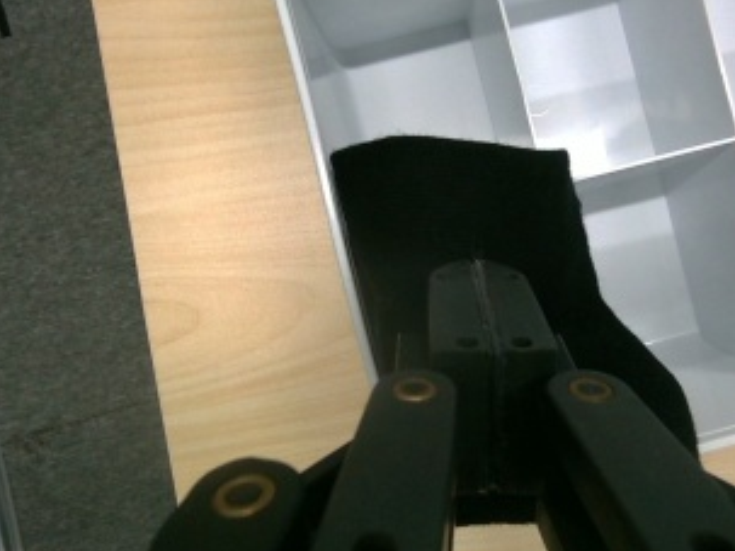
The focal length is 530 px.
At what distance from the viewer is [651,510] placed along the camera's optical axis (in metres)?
0.048

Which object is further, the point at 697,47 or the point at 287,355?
the point at 287,355

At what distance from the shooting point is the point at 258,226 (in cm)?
21.9

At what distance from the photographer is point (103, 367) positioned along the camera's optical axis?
0.941m

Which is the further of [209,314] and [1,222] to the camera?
[1,222]

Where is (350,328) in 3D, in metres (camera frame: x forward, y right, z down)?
(0.217, -0.006, 0.022)

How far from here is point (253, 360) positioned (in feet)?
0.725

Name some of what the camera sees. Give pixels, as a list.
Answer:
- black sock (459, 209)

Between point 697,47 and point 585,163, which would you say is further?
point 585,163

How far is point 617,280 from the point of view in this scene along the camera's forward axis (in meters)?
0.204

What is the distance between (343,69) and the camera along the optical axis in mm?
211

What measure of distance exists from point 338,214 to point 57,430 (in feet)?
3.386

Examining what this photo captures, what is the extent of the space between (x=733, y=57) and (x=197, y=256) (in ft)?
0.762

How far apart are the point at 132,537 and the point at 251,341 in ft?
3.041

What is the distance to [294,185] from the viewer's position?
0.216 meters

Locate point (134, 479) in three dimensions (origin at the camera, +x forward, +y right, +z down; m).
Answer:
(0.952, -0.398, 0.351)

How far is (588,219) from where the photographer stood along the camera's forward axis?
204 mm

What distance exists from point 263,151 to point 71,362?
0.883 metres
